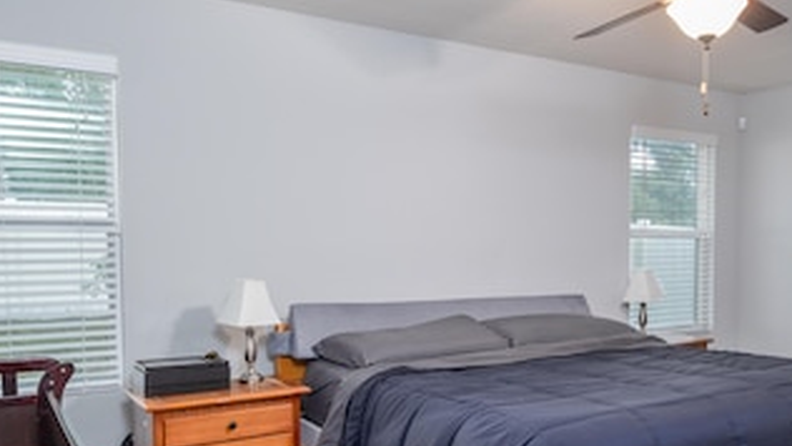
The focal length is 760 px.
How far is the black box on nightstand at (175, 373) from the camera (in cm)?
306.4
